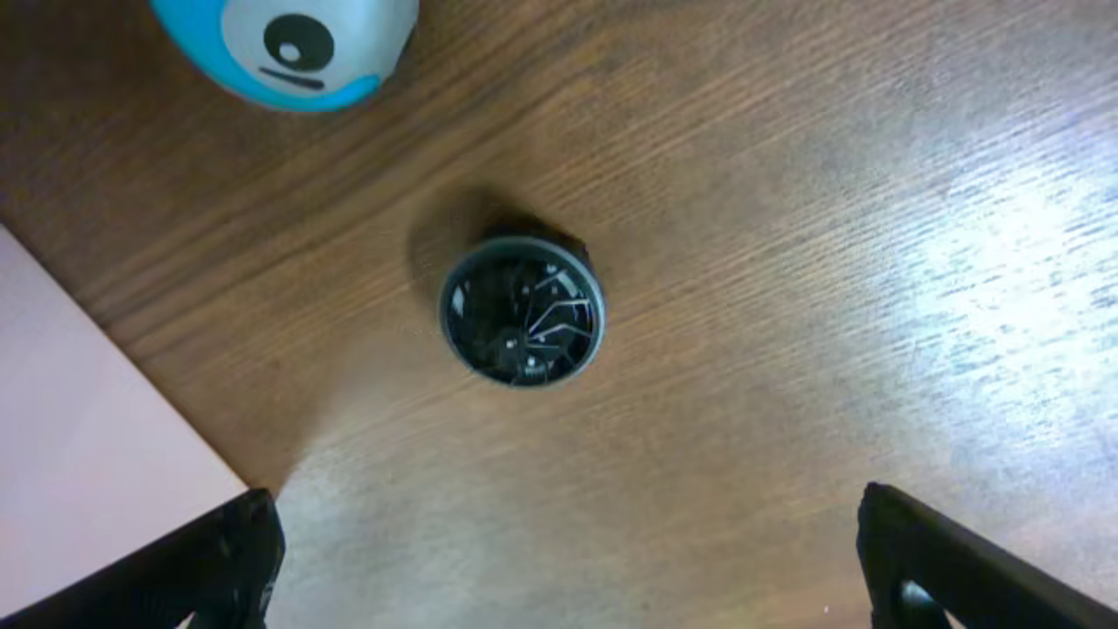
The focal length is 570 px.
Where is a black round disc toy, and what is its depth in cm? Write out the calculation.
Position in the image: (521, 304)
Edges: (441, 311), (603, 311)
Size in the image = 603 - 441 = 162 px
True size ≈ 5.1 cm
Distance = focal length * true size / size in the image = 570 * 5.1 / 162 = 17.9 cm
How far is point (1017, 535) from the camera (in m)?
0.22
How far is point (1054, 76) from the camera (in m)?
0.15
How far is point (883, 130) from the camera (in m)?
0.16
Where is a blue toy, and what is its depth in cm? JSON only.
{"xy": [297, 53], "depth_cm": 12.1}
